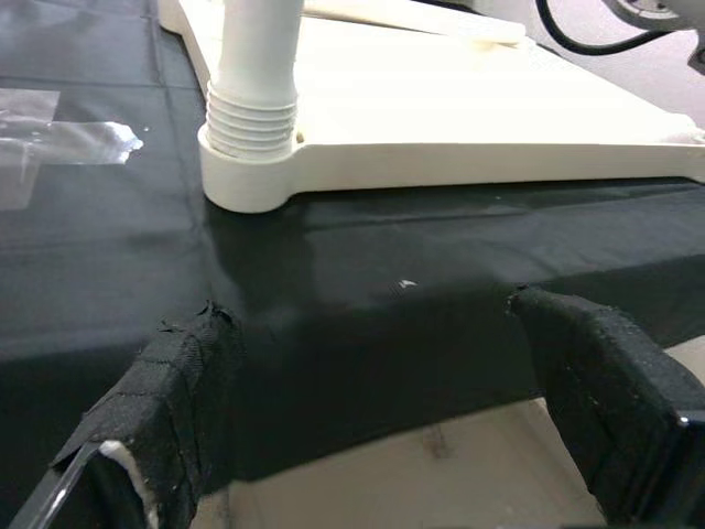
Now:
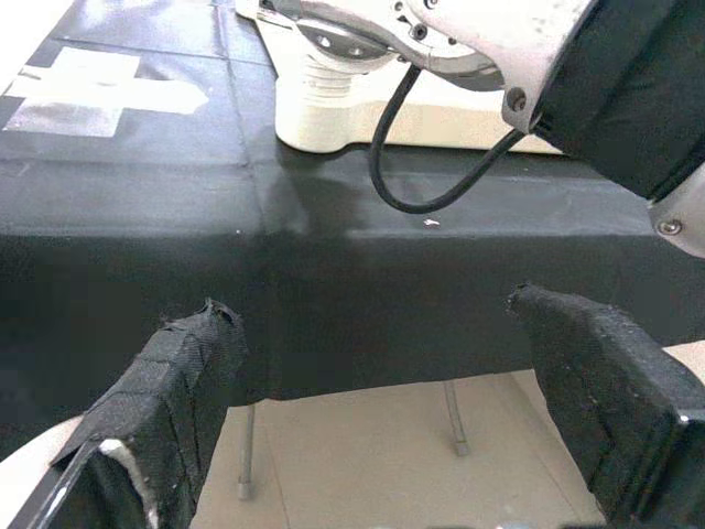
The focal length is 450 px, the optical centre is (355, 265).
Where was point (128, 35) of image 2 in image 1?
[45, 64]
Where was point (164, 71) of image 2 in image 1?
[90, 108]
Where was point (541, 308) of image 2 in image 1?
on the gripper
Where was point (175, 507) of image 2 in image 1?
on the gripper
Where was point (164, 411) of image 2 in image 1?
on the gripper
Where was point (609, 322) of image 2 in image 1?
on the gripper
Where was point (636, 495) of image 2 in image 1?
on the gripper
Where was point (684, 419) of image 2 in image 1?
on the gripper
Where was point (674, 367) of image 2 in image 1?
on the gripper
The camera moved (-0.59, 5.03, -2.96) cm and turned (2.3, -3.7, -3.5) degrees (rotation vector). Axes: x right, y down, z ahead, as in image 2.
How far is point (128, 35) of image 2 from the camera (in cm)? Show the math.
Same point in image 1: (45, 64)
Lens distortion: small
With the camera's turn undone = (45, 64) rotated by (-2.3, 3.7, 3.5) degrees = (102, 76)
Parallax in y = 76 - 35 = 41 px
Pixels from centre = 76 - 265 = -189 px
Depth = (focal length * move down - pixels from centre * move ahead) / parallax = (450 * 5.03 - (-189) * (-2.96)) / 41 = (2263.5 - 559.44) / 41 = 1704.06 / 41 = 41.6 cm
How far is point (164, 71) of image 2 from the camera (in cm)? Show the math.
Same point in image 1: (90, 108)
Lens distortion: small
With the camera's turn undone = (90, 108) rotated by (-2.3, 3.7, 3.5) degrees = (140, 119)
Parallax in y = 119 - 71 = 48 px
Pixels from centre = 119 - 265 = -146 px
Depth = (focal length * move down - pixels from centre * move ahead) / parallax = (450 * 5.03 - (-146) * (-2.96)) / 48 = (2263.5 - 432.16) / 48 = 1831.34 / 48 = 38.2 cm
